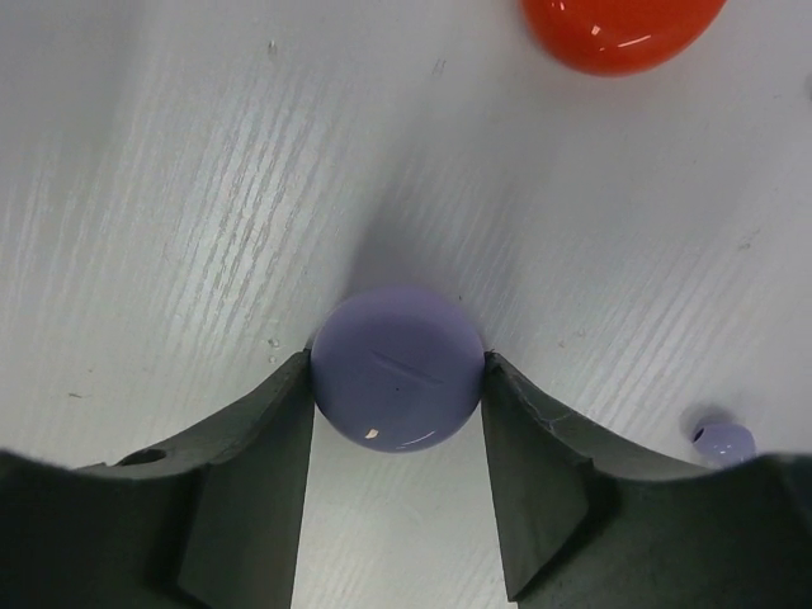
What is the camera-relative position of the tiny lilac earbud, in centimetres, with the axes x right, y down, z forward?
(9.8, 4.2, 15.0)
